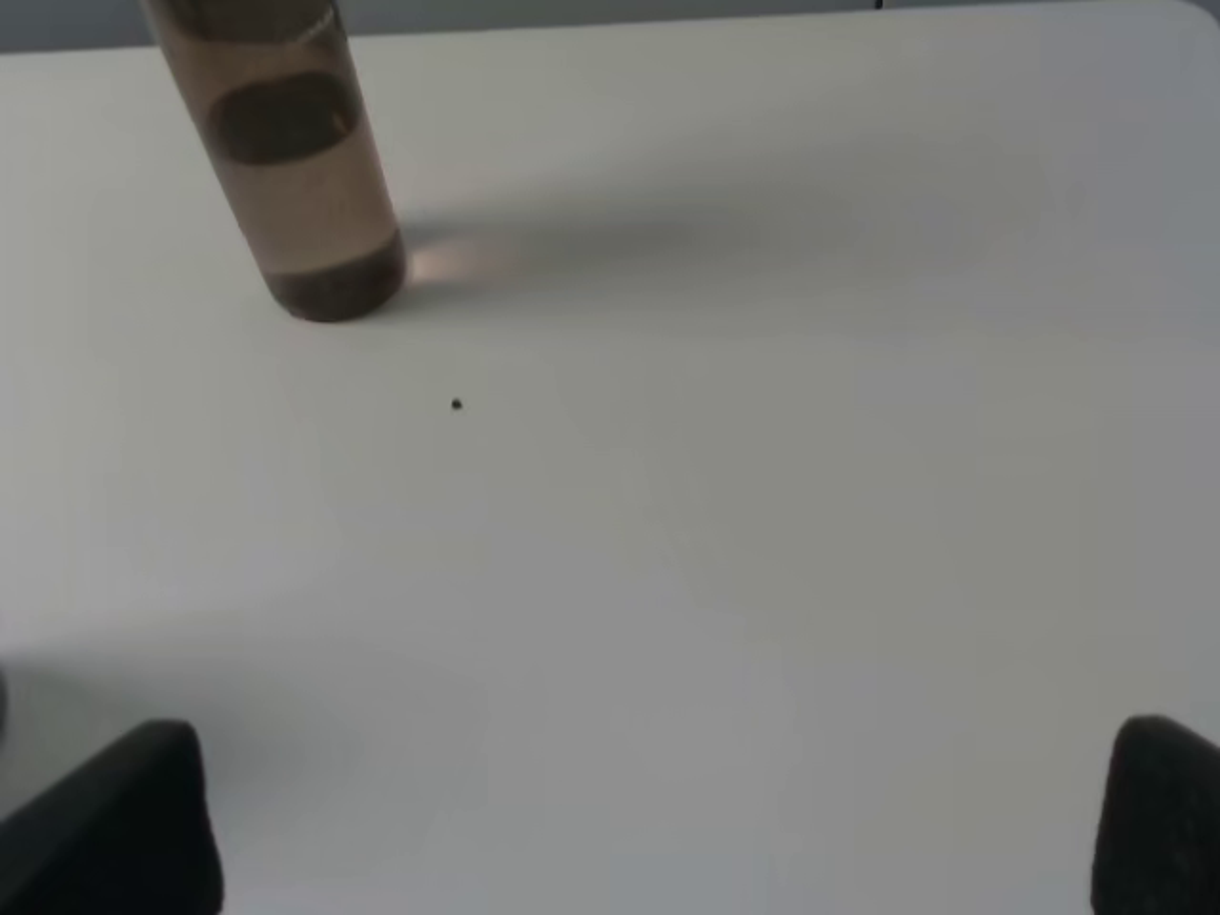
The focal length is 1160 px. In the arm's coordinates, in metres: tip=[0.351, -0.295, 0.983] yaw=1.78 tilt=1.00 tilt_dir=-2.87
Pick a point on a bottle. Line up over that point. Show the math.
Bottle: pixel (264, 75)
Spot straight below the gripper: below the image
Error right in the image ≈ -0.131 m
Error up in the image ≈ 0.306 m
Image right, in the arm's axes = (cos(yaw), sin(yaw)) = (cos(1.78), sin(1.78)) = (-0.208, 0.978)
Image up, in the arm's axes = (-sin(yaw), cos(yaw)) = (-0.978, -0.208)
Move = error right × image right + error up × image up = -0.131 × (-0.208, 0.978) + 0.306 × (-0.978, -0.208) = (-0.272, -0.192) m
Goal = tip + move = (0.351, -0.295) + (-0.272, -0.192) = (0.079, -0.487) m
Distance to move = √((-0.272)² + (-0.192)²) = 0.333 m
Lined up to begin with (within 0.02 m)? 0.333 ≥ 0.02, so no
